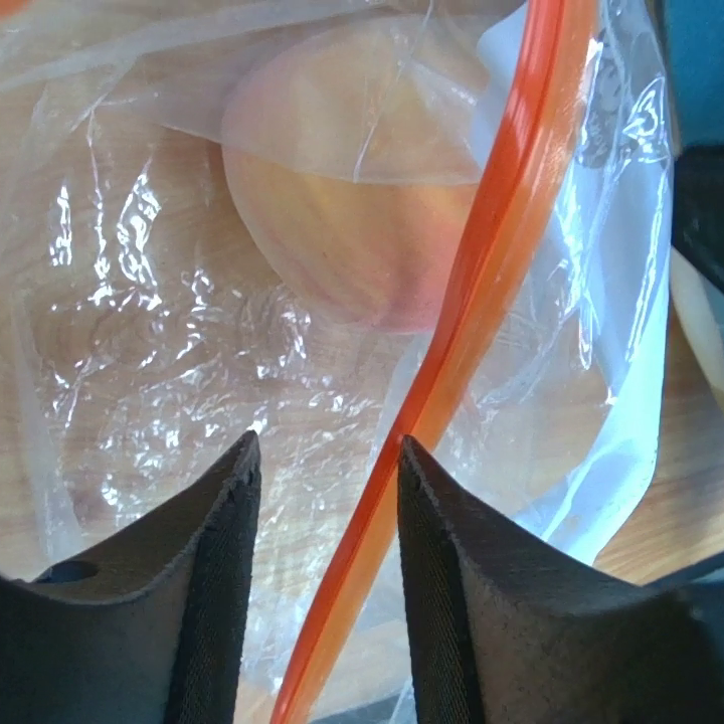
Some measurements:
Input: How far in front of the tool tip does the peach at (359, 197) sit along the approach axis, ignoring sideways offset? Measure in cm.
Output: 6.1
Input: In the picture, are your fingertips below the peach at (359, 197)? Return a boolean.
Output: True
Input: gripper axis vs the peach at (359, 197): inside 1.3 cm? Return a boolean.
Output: False
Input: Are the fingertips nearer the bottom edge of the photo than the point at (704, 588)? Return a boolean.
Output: False
